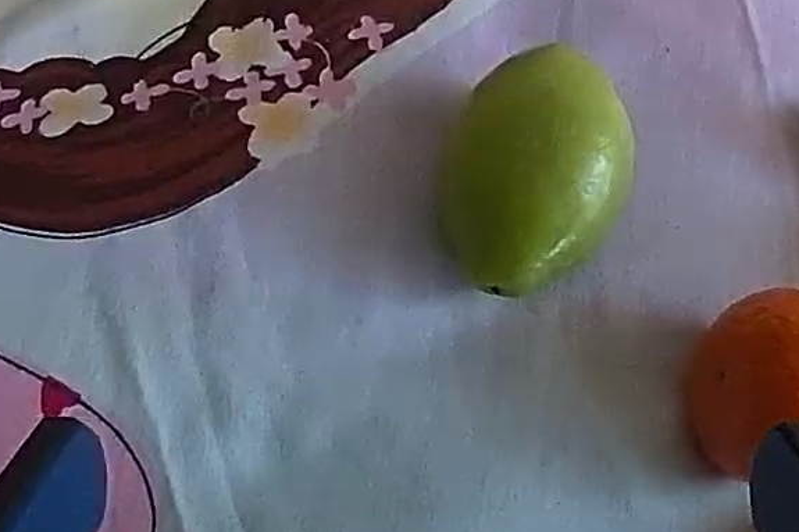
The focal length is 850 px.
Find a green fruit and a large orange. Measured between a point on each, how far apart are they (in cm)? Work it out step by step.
Green fruit: pixel (538, 157), depth ≈ 16.2 cm
Large orange: pixel (777, 357), depth ≈ 14.9 cm
Offset in the image plane ≈ 5.9 cm
Depth offset = 16.2 - 14.9 = 1.3 cm
Straight-line distance = sqrt(offset in the image plane^2 + depth offset^2) = sqrt(5.9^2 + 1.3^2) = 6.0 cm
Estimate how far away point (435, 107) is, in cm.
19.4
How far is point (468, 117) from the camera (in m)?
0.171
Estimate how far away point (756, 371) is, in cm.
15.1
